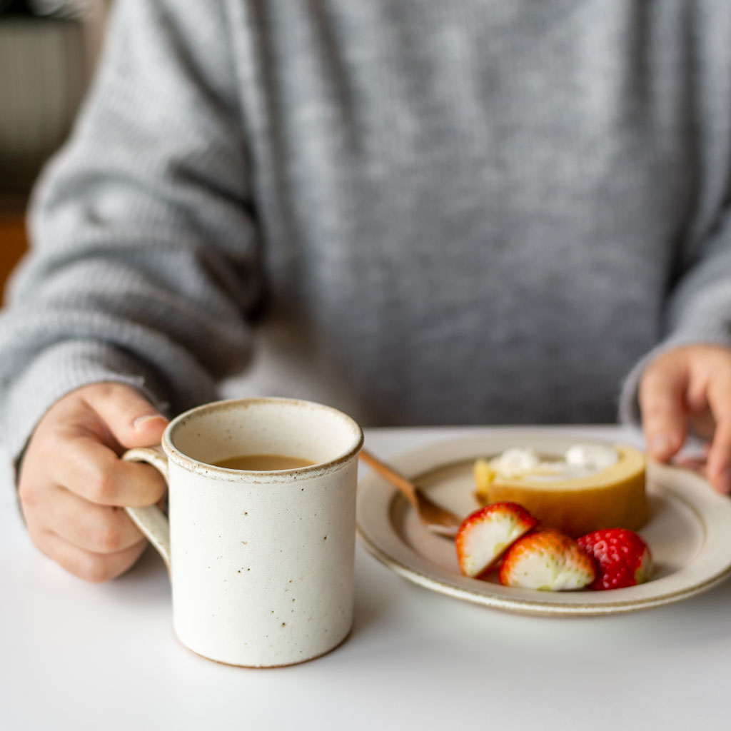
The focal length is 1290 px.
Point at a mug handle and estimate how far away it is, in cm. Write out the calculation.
Location: (151, 512)
Endpoints: (144, 447), (169, 572)
Size in pixels = sqrt((169 - 144)**2 + (572 - 447)**2) = 127 px
True size ~ 5.6 cm
Distance = focal length * true size / size in pixels = 1290 * 5.6 / 127 = 56.9 cm
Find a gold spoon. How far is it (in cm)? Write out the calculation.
Location: (416, 498)
Endpoints: (360, 450), (456, 534)
Size in pixels = sqrt((456 - 360)**2 + (534 - 450)**2) = 128 px
True size ~ 6.3 cm
Distance = focal length * true size / size in pixels = 1290 * 6.3 / 128 = 63.5 cm
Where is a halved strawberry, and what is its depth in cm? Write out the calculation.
Location: (547, 562)
Endpoints: (502, 561), (594, 565)
Size in pixels = sqrt((594 - 502)**2 + (565 - 561)**2) = 92 px
True size ~ 3.9 cm
Distance = focal length * true size / size in pixels = 1290 * 3.9 / 92 = 54.7 cm
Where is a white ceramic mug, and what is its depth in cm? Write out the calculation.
Location: (258, 530)
Endpoints: (251, 398), (265, 666)
Size in pixels = sqrt((265 - 251)**2 + (666 - 398)**2) = 268 px
True size ~ 10.9 cm
Distance = focal length * true size / size in pixels = 1290 * 10.9 / 268 = 52.5 cm
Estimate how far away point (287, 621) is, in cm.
52.7
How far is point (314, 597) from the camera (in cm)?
52.9
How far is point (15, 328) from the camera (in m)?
0.70
